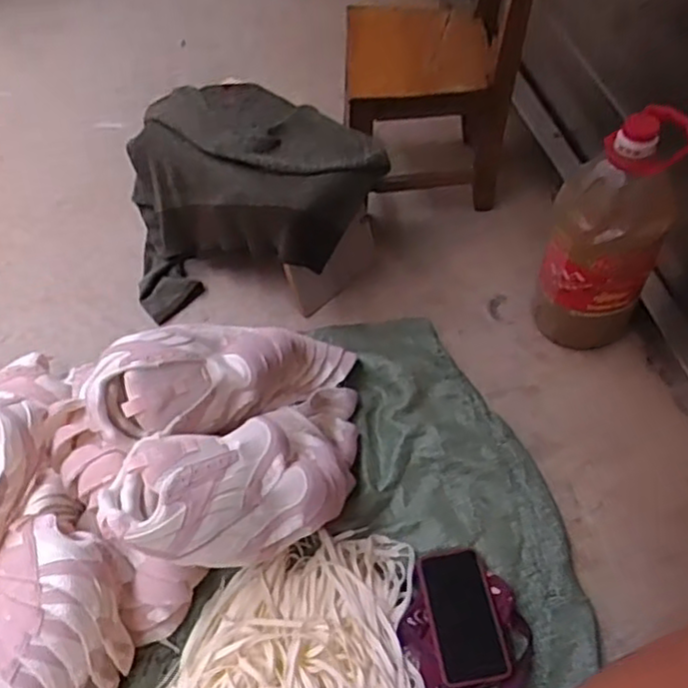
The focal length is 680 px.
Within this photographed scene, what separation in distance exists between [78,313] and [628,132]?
922mm

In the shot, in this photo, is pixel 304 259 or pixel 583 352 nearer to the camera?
pixel 304 259

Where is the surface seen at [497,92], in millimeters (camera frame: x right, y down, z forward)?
(250, -403, 1163)

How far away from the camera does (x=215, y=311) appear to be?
123.4 centimetres

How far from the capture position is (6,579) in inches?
28.35

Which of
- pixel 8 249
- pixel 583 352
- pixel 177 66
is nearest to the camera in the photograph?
pixel 583 352

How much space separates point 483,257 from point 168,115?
0.603m

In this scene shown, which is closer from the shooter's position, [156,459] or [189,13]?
[156,459]

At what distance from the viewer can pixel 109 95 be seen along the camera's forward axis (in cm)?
162.1

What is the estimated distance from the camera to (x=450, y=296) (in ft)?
4.054

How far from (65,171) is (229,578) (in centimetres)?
98.0

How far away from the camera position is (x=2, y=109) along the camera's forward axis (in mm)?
1641

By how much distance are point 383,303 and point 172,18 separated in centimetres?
107.9

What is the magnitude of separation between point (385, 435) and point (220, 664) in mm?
403

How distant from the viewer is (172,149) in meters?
1.124

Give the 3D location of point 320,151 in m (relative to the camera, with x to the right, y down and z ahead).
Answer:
(-0.037, -0.284, 1.064)

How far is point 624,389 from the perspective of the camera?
3.548ft

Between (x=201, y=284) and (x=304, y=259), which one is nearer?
(x=304, y=259)

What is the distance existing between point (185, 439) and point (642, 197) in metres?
0.657

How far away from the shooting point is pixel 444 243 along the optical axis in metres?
1.329

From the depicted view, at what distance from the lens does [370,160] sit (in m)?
1.047

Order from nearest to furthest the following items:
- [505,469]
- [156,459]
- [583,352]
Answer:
[156,459], [505,469], [583,352]

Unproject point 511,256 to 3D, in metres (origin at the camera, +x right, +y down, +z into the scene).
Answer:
(0.309, -0.156, 1.285)
